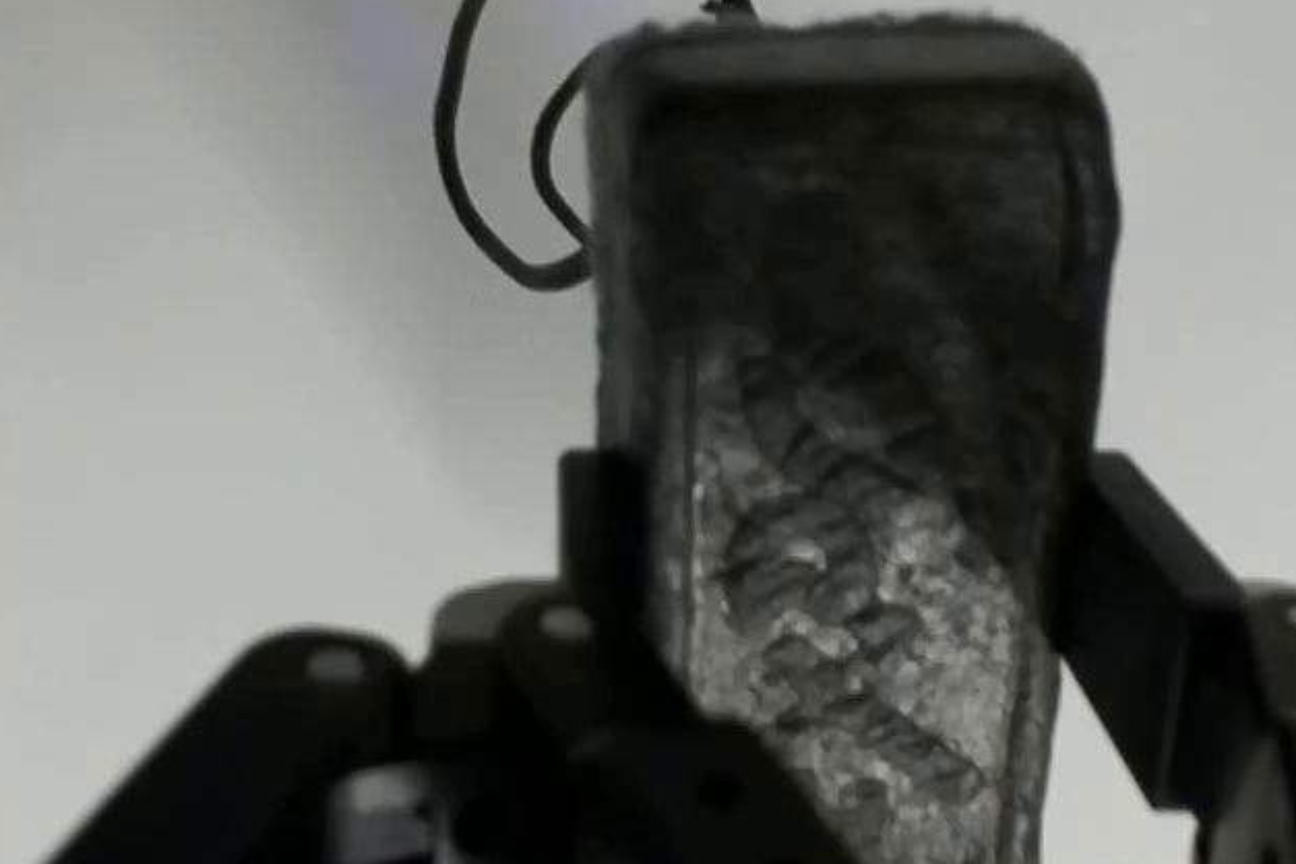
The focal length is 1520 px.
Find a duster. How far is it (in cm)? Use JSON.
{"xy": [850, 422], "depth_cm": 14.8}
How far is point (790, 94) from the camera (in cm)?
14.0
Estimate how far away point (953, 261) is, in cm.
14.5
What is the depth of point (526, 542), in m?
0.297
